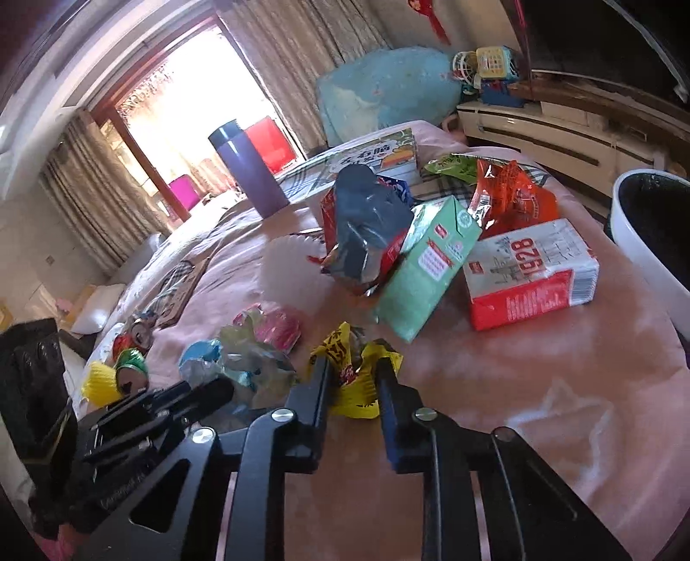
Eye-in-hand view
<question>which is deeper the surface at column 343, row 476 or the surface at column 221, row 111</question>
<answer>surface at column 221, row 111</answer>
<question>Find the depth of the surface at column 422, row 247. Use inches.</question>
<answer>5.0</answer>
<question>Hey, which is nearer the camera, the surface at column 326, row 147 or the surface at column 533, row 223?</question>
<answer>surface at column 533, row 223</answer>
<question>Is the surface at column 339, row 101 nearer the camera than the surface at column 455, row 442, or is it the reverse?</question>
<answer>surface at column 455, row 442</answer>
